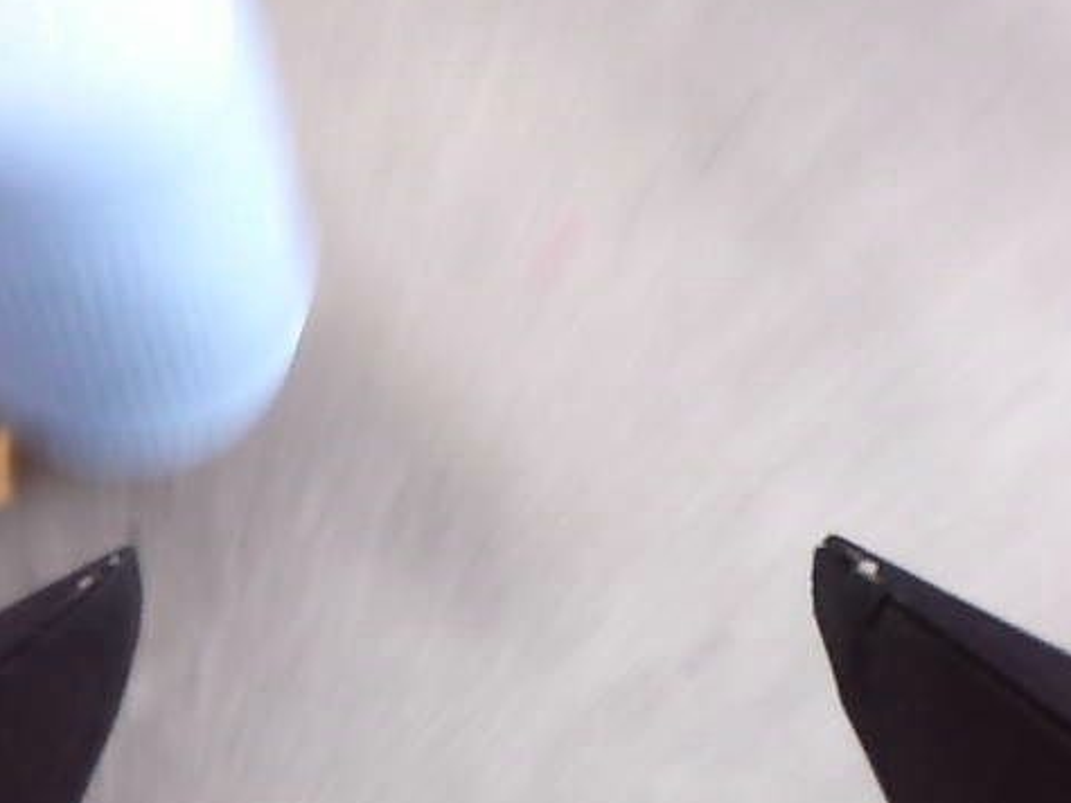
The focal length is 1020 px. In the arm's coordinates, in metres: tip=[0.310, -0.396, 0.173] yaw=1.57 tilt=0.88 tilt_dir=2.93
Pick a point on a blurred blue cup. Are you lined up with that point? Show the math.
Blurred blue cup: at (82, 140)
Where the gripper would land, going straight down: (336, 755)
Error right in the image ≈ -0.059 m
Error up in the image ≈ 0.061 m
Image right, in the arm's axes = (cos(yaw), sin(yaw)) = (cos(1.57), sin(1.57)) = (0.001, 1.000)
Image up, in the arm's axes = (-sin(yaw), cos(yaw)) = (-1.000, 0.001)
Move = error right × image right + error up × image up = -0.059 × (0.001, 1.000) + 0.061 × (-1.000, 0.001) = (-0.061, -0.059) m
New position = tip + move = (0.310, -0.396) + (-0.061, -0.059) = (0.249, -0.455) m
Length of the move = √((-0.061)² + (-0.059)²) = 0.085 m
Lined up (within 0.02 m)? 0.085 ≥ 0.02, so no
